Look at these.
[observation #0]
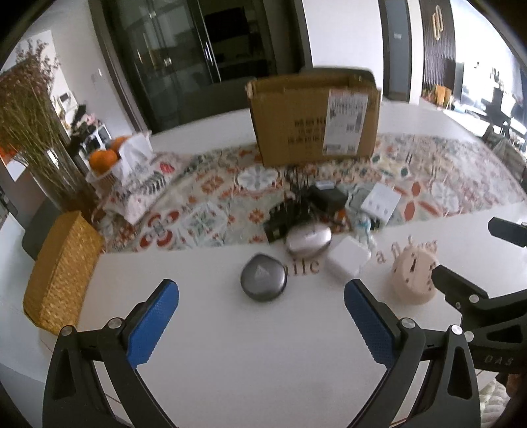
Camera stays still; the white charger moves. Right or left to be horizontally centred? left
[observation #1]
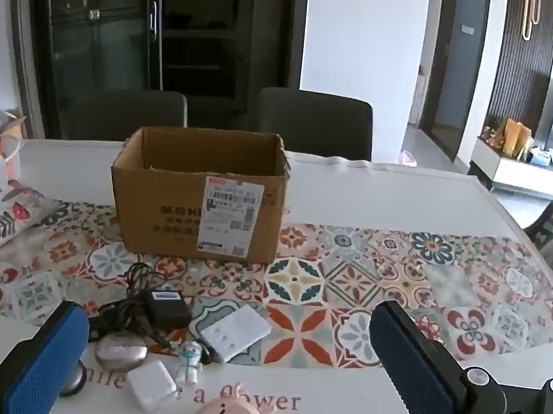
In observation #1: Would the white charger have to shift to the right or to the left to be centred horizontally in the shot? right
